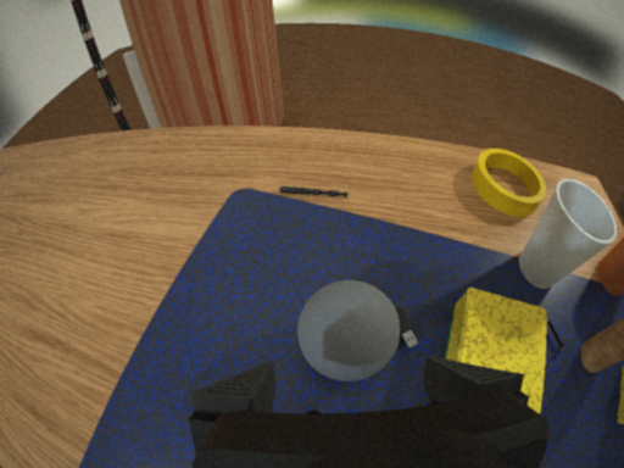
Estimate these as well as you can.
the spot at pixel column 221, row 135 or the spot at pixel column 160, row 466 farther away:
The spot at pixel column 221, row 135
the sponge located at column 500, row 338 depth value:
18 centimeters
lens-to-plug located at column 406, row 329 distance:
21 centimeters
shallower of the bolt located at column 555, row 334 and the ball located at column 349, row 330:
The ball
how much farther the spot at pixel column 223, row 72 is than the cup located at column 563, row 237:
113 centimeters
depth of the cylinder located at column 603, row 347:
16 centimeters
